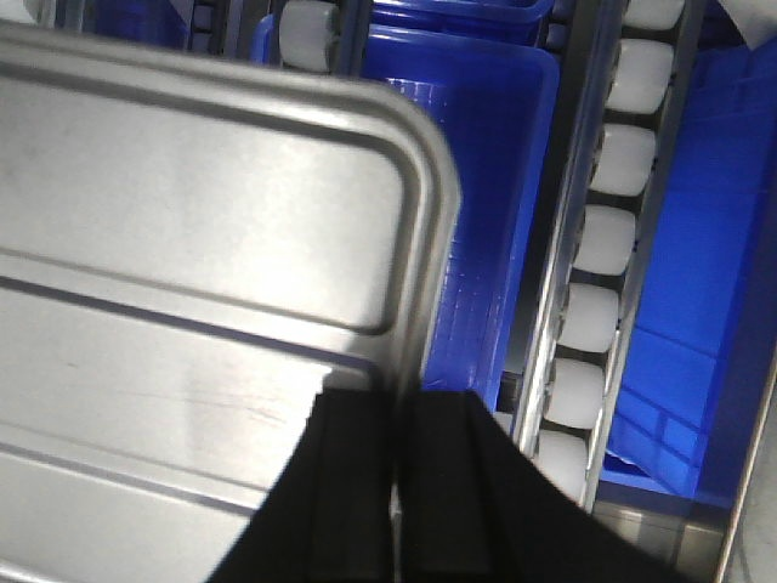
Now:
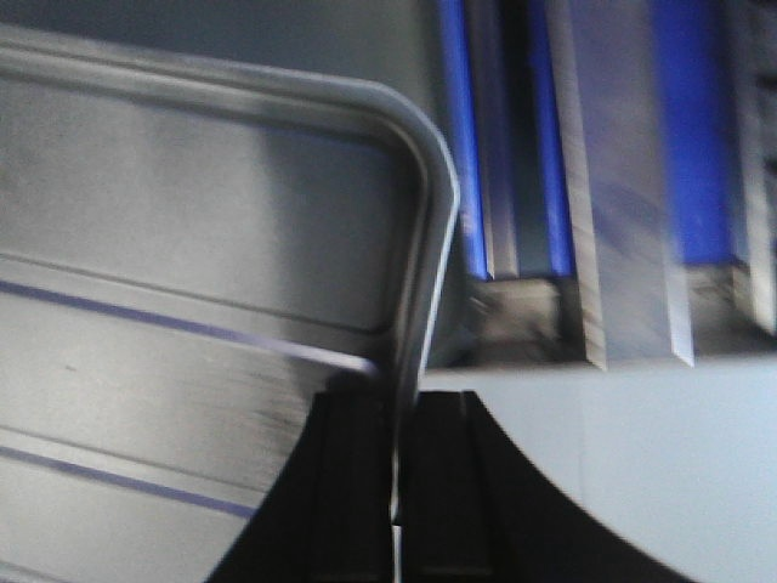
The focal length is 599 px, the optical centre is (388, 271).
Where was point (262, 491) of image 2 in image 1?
[263, 490]
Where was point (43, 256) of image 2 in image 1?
[46, 254]
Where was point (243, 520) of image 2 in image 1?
[244, 519]
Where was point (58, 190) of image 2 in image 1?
[63, 188]
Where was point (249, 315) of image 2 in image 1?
[251, 312]
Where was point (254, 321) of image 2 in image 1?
[256, 318]
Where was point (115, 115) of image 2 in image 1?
[120, 114]
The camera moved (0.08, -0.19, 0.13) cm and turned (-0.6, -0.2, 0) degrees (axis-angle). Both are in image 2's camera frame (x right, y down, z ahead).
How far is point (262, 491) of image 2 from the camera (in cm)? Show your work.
Same point in image 1: (263, 490)
Lens distortion: small
With the camera's turn undone = (263, 490) rotated by (0.6, 0.2, 0) degrees = (266, 483)
Parallax in y = 483 - 491 = -8 px, too small to triangulate
Depth by eye ~ 13.7 cm
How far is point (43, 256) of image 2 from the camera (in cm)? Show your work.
Same point in image 1: (46, 254)
Lens distortion: small
With the camera's turn undone = (46, 254) rotated by (0.6, 0.2, 0) degrees = (49, 248)
Parallax in y = 248 - 256 = -8 px, too small to triangulate
Depth by eye ~ 13.1 cm
